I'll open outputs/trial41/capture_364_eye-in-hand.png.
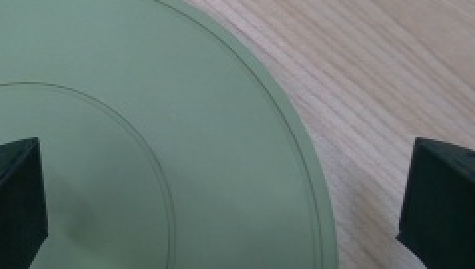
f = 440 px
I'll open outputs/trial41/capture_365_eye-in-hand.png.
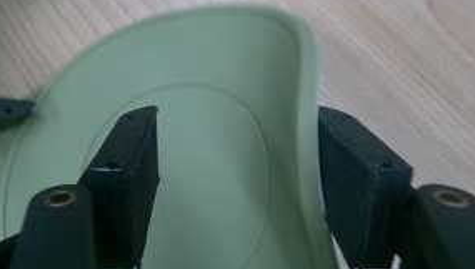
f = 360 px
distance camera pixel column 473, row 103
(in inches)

6.4

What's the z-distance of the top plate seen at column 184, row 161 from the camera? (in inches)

5.7

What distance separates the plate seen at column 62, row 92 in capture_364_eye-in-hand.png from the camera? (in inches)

4.5

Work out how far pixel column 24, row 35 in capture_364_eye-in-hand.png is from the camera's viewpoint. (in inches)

4.7

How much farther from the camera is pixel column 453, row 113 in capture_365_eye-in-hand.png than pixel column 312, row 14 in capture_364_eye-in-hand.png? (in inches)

1.0

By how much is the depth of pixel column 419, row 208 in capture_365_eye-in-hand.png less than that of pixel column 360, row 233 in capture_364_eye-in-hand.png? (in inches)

2.0

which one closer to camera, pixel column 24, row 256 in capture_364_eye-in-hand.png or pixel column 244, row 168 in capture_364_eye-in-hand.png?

pixel column 24, row 256 in capture_364_eye-in-hand.png

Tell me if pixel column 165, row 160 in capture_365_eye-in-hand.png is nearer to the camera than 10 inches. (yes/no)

yes

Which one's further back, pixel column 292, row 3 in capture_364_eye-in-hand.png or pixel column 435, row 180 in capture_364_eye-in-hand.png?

pixel column 292, row 3 in capture_364_eye-in-hand.png

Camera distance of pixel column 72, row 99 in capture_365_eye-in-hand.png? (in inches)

6.4

